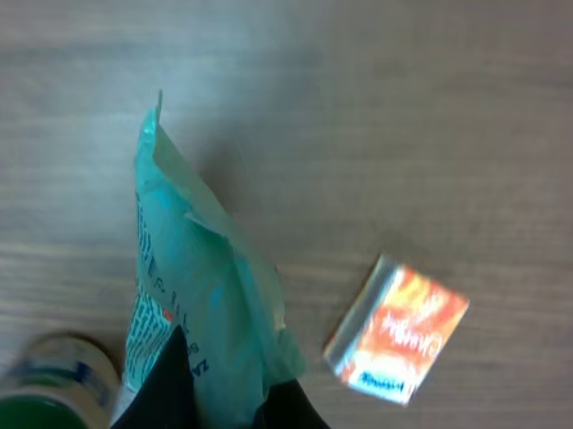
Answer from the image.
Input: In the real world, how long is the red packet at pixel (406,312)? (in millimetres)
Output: 77mm end to end.
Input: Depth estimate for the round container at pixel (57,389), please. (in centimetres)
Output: Close to 19.7cm.
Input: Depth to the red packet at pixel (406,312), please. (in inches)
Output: Its depth is about 9.4in.
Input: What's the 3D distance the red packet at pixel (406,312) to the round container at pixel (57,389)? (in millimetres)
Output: Roughly 190mm.
